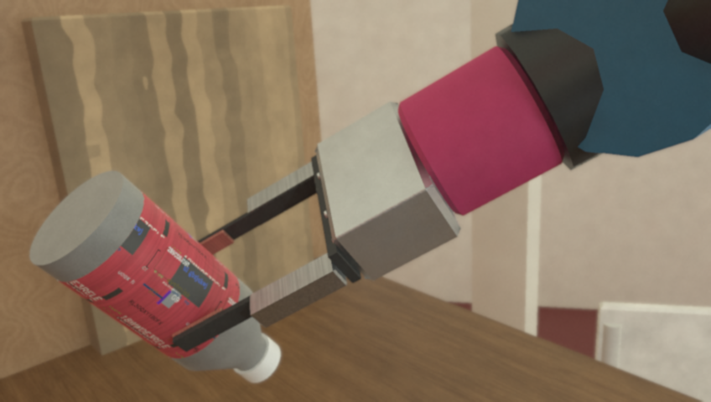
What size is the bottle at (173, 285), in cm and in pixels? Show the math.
Physical size ≈ 16.6 cm
Opposite edges: (58, 205), (279, 359)
Size in pixels = sqrt((279 - 58)^2 + (359 - 205)^2) = 269 px
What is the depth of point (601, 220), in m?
2.589
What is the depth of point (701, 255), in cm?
253.7
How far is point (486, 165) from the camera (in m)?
0.288
